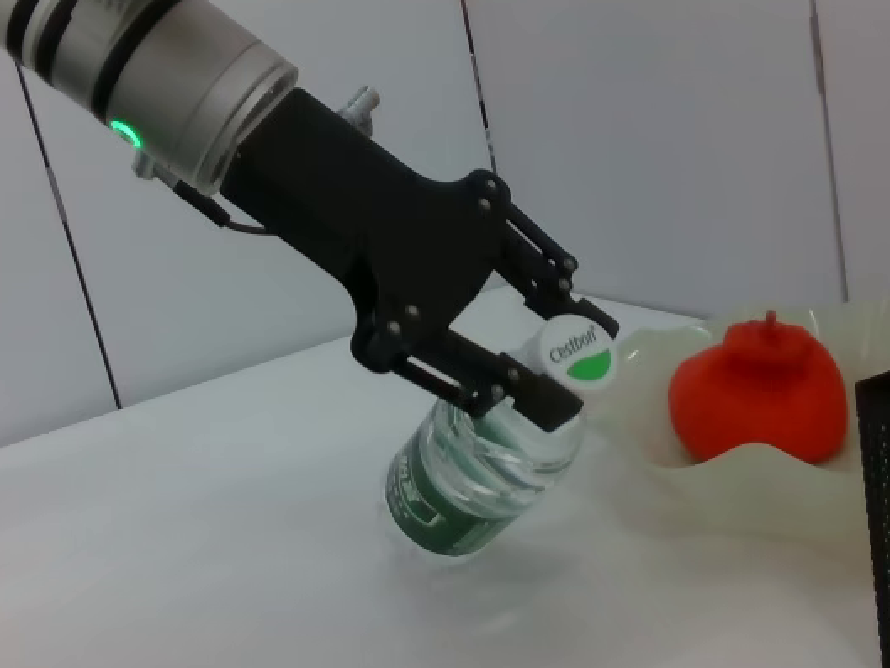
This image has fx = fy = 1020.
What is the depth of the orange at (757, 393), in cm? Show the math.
Actual size ≈ 6.3 cm
Endpoints: (757, 442), (759, 319)
Apparent size = √((759 − 757)² + (442 − 319)²) = 123 px
Depth = focal length × actual size ÷ apparent size = 1020 × 6.3 ÷ 123 = 52.2 cm
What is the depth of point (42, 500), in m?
0.714
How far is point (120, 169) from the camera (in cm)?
86.9
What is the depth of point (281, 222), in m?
0.356
